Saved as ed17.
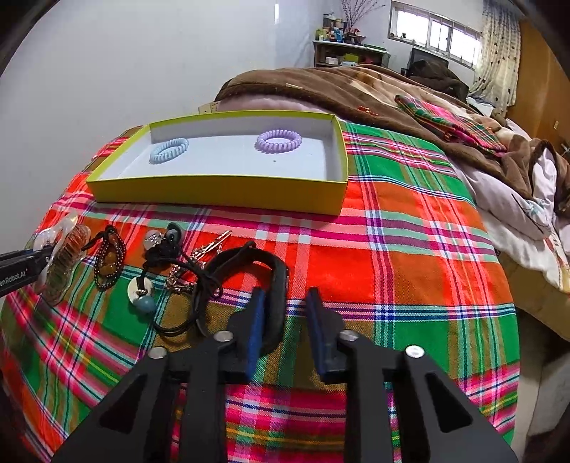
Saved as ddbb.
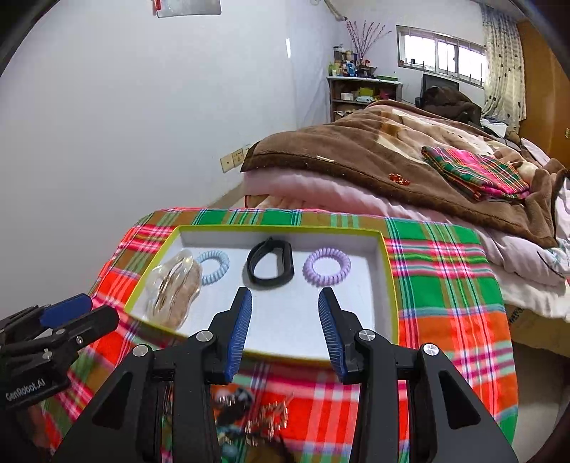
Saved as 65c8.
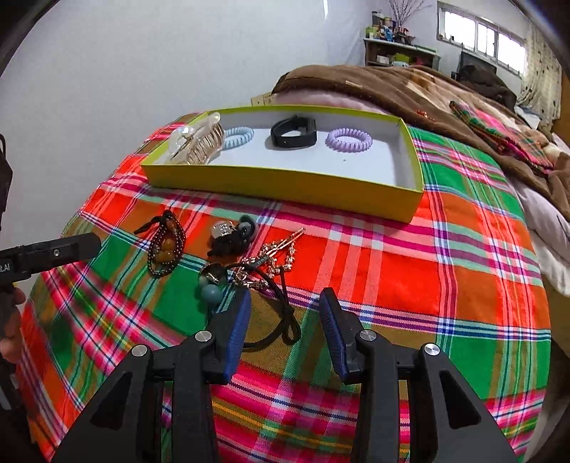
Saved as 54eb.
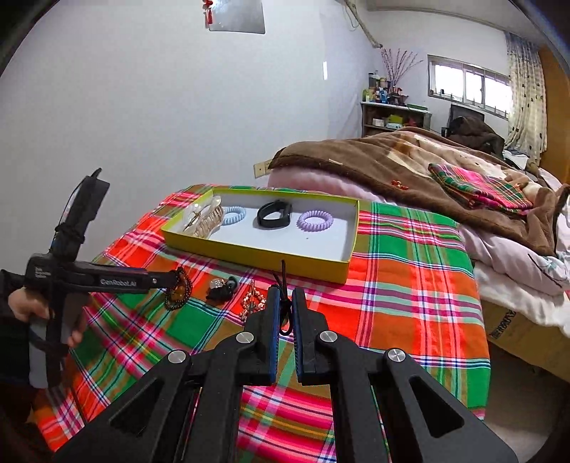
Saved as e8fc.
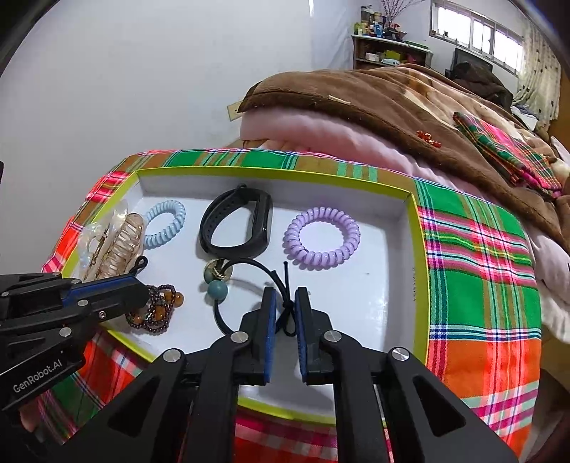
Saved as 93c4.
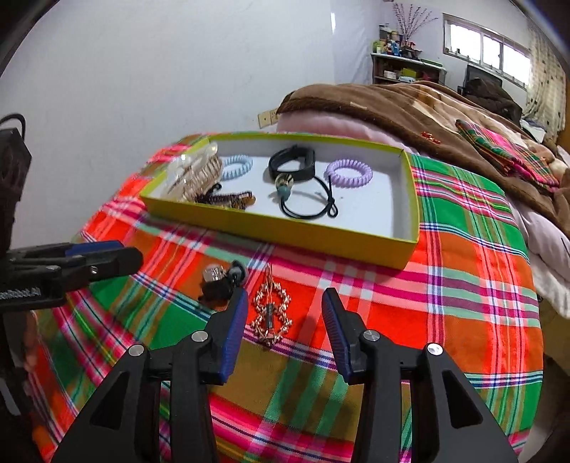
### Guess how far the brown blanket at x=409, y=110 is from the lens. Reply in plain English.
That's 44.3 cm.

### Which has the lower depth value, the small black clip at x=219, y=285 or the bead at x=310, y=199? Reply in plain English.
The small black clip is closer to the camera.

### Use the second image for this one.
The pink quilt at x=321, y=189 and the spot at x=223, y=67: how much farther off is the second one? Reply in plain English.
by 43.5 cm

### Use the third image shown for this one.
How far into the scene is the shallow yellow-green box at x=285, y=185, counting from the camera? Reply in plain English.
About 16.3 cm from the camera.

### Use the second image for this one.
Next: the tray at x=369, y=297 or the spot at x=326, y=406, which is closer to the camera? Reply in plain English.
Going with the spot at x=326, y=406.

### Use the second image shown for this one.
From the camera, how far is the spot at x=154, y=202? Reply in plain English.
I'd estimate 87.7 cm.

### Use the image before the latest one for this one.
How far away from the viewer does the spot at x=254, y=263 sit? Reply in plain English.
That's 14.0 cm.

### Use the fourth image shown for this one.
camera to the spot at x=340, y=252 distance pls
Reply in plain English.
I'd say 27.7 cm.

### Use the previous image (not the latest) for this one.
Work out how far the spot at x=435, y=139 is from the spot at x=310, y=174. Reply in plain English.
~34.8 cm

